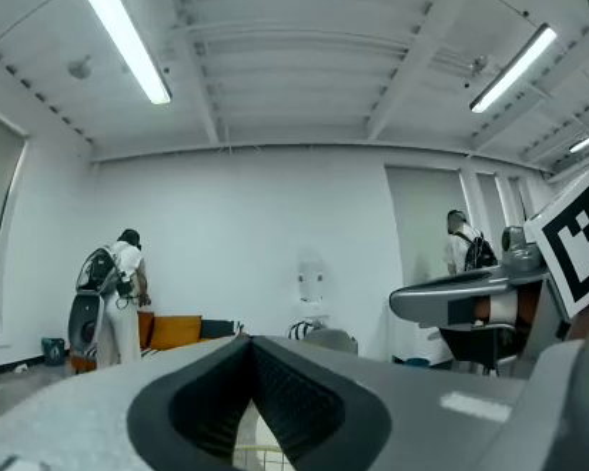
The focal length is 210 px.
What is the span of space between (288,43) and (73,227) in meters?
3.296

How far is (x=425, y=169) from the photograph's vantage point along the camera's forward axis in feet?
9.720

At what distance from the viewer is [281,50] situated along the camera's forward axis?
4.951 feet

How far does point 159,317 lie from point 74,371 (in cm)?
106.8

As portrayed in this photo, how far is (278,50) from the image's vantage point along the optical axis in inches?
59.17

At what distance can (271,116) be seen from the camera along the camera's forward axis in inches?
92.25

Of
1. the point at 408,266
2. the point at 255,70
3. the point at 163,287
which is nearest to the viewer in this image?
the point at 255,70

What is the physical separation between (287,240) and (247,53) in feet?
6.229

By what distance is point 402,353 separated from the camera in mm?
2071

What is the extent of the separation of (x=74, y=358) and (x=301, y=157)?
11.095ft

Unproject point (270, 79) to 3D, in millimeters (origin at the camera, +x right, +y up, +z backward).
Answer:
(-173, 1514, -1814)

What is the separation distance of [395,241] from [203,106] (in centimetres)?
260.4

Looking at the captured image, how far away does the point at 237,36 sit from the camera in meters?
1.309

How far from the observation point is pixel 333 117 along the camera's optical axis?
8.092 ft

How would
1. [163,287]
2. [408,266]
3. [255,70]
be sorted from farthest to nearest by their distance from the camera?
[408,266]
[163,287]
[255,70]

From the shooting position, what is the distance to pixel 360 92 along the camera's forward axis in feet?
6.786

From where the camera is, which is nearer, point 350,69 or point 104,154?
point 350,69

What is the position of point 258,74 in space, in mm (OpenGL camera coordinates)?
(-272, 1521, -1739)

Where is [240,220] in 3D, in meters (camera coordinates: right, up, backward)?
(-0.621, 0.176, -2.428)

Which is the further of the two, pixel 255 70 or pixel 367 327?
pixel 367 327

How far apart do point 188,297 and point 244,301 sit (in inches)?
25.22

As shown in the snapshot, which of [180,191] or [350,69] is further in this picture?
[180,191]

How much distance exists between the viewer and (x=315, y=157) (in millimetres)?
2700
